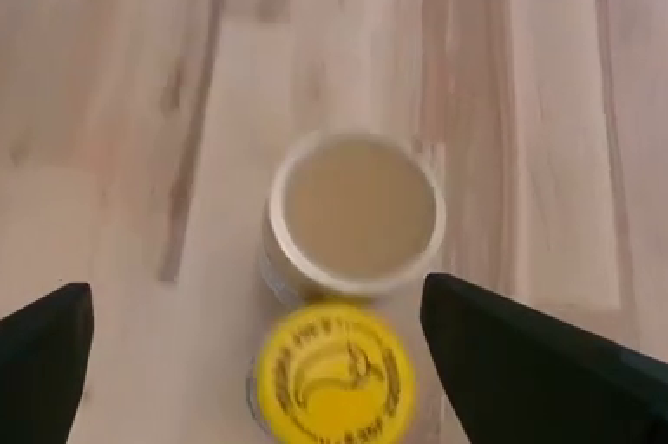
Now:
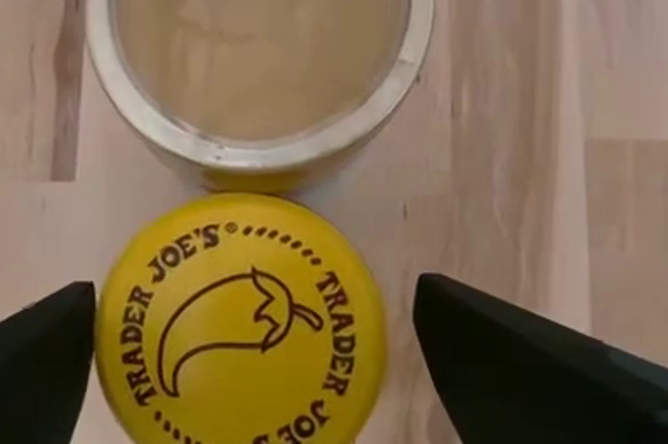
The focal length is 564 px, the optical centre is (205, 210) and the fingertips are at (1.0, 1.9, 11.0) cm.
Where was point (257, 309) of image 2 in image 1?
[350, 365]
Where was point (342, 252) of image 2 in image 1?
[396, 341]
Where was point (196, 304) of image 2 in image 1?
[317, 359]
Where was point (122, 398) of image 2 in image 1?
[272, 405]
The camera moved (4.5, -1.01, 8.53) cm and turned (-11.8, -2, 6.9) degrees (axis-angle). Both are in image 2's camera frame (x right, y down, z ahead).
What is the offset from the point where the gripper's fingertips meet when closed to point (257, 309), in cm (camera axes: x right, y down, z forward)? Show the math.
Match in image 1: (350, 365)
Lens distortion: small
With the camera's turn undone = (350, 365) rotated by (11.8, 2, -6.9) degrees = (377, 227)
Parallax in x = 377 - 257 = 120 px
Pixels from centre = 377 - 205 = 172 px
Depth = (focal length × move right - pixels from centre × move ahead) / parallax = (564 × 4.5 - 172 × 8.53) / 120 = (2538 - 1467.16) / 120 = 1070.84 / 120 = 8.9 cm
Right of the camera = (x - centre x) × depth / focal length = (257 - 205) × 8.9 / 564 = 0.8 cm
Down from the camera = (y - centre y) × depth / focal length = (309 - 210) × 8.9 / 564 = 1.6 cm
Offset = (right, down, depth) - fingertips = (0.8, 1.6, 8.9) - (1.0, 1.9, 11.0) = (-0.2, -0.3, -2.1) cm
Is that point where the fingertips would close? maybe
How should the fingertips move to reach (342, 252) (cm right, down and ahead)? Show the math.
Match in image 1: (396, 341)
Lens distortion: small
With the camera's turn undone = (396, 341) rotated by (11.8, 2, -6.9) degrees = (421, 199)
Parallax in x = 421 - 342 = 79 px
Pixels from centre = 421 - 205 = 216 px
Depth = (focal length × move right - pixels from centre × move ahead) / parallax = (564 × 4.5 - 216 × 8.53) / 79 = (2538 - 1842.48) / 79 = 695.52 / 79 = 8.8 cm
Right of the camera = (x - centre x) × depth / focal length = (342 - 205) × 8.8 / 564 = 2.1 cm
Down from the camera = (y - centre y) × depth / focal length = (252 - 210) × 8.8 / 564 = 0.7 cm
Offset = (right, down, depth) - fingertips = (2.1, 0.7, 8.8) - (1.0, 1.9, 11.0) = (1.1, -1.2, -2.2) cm
Is that point where the fingertips would close? no
